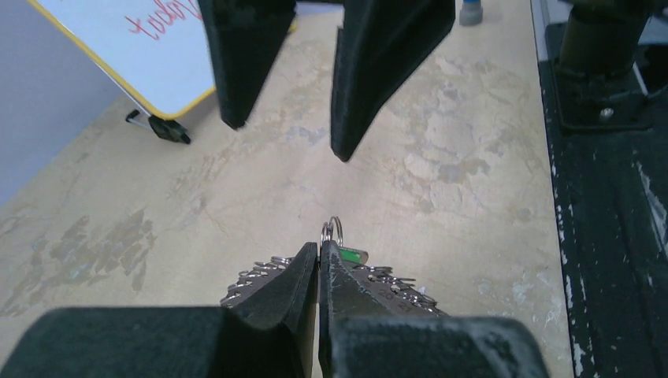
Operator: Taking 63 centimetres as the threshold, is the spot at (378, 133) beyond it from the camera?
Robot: No
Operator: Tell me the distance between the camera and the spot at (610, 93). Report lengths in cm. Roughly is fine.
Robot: 32 centimetres
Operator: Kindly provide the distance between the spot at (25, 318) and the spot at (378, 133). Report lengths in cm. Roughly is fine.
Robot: 41 centimetres
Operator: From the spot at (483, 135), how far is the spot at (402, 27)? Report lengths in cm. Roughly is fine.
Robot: 25 centimetres
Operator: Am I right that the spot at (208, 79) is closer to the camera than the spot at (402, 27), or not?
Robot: No
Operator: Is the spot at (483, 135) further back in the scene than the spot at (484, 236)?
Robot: Yes
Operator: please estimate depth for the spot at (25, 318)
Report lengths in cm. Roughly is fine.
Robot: 34 centimetres
